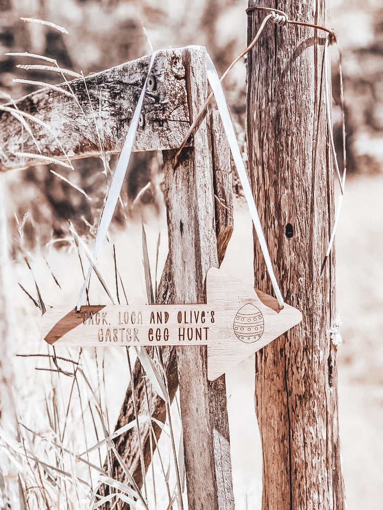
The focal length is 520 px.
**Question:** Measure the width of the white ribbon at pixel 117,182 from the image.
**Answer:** Around 0.9 cm across.

